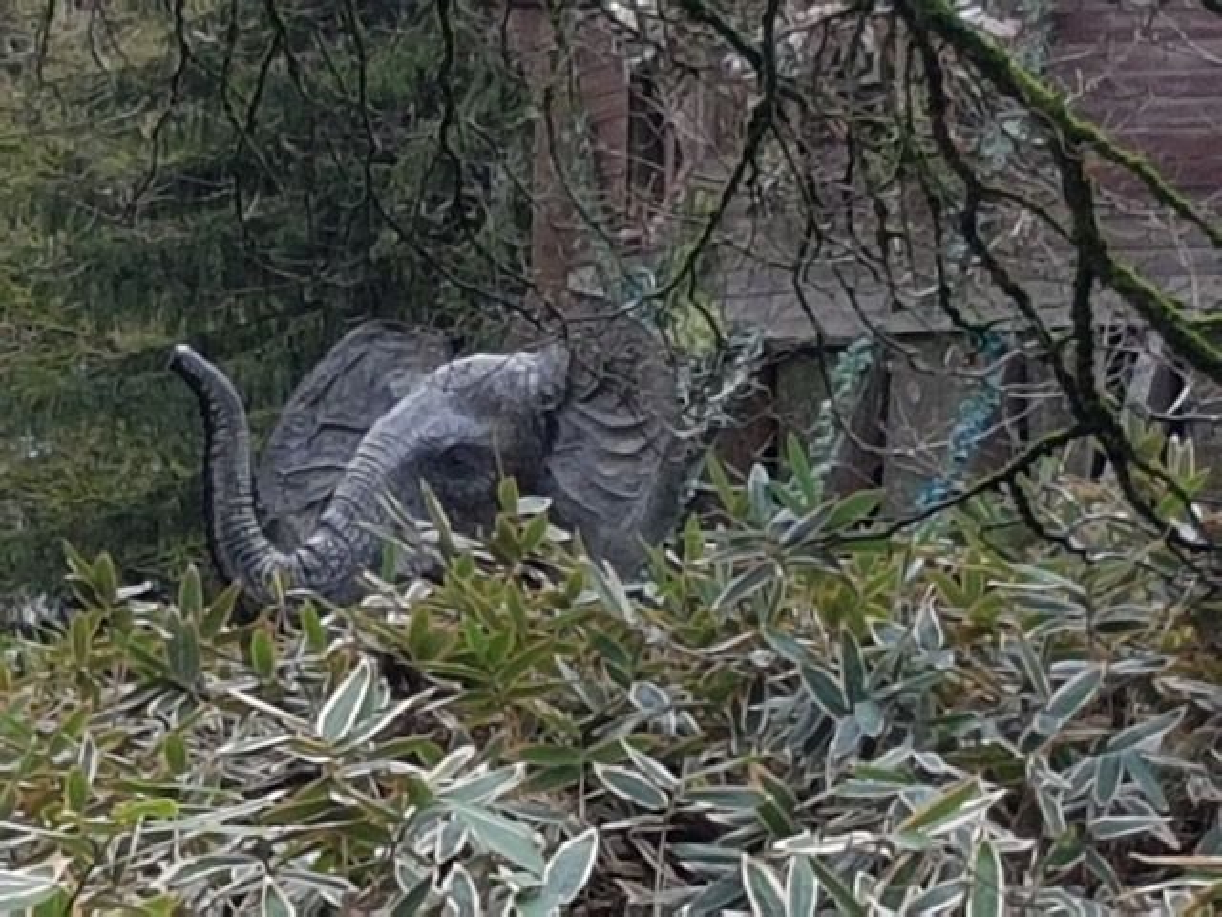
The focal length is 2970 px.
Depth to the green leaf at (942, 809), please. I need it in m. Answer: Approx. 4.61 meters
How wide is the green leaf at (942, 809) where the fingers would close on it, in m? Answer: Approx. 0.04 meters
